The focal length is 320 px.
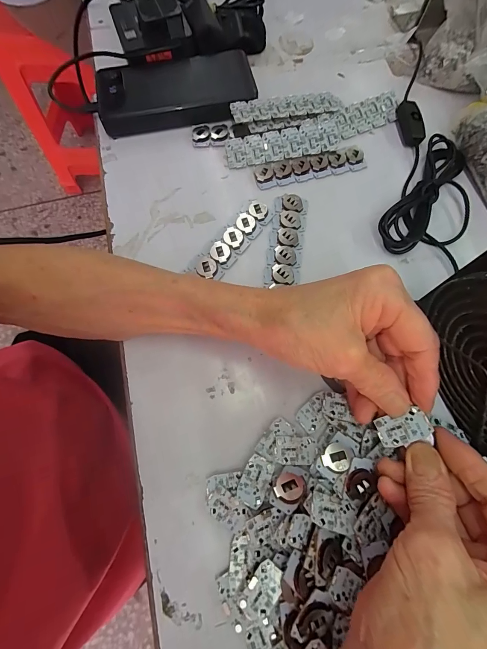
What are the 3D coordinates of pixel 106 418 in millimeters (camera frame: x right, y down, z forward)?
(-160, 109, 386)

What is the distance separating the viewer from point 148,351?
251 mm

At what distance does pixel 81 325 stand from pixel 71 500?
0.520ft

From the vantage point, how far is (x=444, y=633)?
129mm

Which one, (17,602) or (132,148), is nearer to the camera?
(17,602)

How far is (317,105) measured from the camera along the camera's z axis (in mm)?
309

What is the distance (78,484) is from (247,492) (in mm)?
176

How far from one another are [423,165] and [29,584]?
1.509 feet

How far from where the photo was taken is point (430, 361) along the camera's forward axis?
0.573 feet

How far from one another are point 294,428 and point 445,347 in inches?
4.61

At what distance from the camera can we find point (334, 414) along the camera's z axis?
0.737 ft

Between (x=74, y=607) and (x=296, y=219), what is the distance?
13.27 inches

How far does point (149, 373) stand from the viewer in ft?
0.813

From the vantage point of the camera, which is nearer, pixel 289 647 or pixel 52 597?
pixel 289 647

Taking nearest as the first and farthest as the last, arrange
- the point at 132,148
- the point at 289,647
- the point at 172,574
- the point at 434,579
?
the point at 434,579 → the point at 289,647 → the point at 172,574 → the point at 132,148

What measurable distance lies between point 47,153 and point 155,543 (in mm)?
1351

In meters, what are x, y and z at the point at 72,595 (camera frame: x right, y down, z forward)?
(-0.121, 0.192, 0.241)

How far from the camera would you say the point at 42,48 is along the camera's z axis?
79.7 centimetres

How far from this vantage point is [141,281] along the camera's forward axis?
8.37 inches

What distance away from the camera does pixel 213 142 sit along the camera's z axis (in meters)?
0.313

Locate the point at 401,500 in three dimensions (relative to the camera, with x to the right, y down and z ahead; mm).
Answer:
(88, 98, 185)

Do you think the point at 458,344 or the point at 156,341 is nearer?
the point at 458,344

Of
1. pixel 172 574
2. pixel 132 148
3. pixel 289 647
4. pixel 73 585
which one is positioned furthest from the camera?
pixel 132 148
